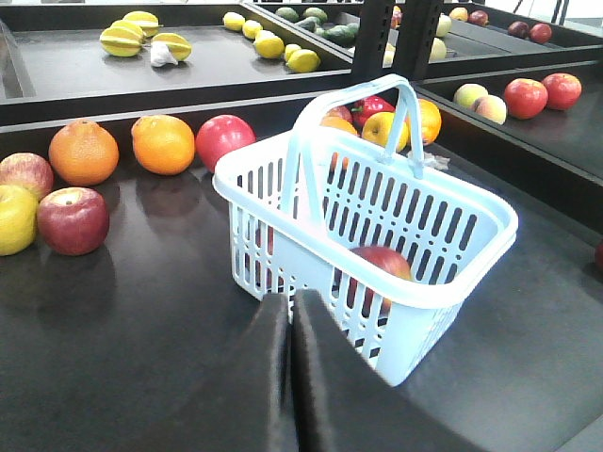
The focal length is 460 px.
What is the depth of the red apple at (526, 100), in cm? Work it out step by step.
Real size ≈ 9.2 cm
Opposite edges: (526, 78), (526, 118)
Apparent size = 118 - 78 = 40 px
Depth = focal length × real size / apparent size = 460 × 9.2 / 40 = 105.8 cm
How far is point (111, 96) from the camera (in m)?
0.815
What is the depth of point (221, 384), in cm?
7.5
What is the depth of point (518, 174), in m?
0.819
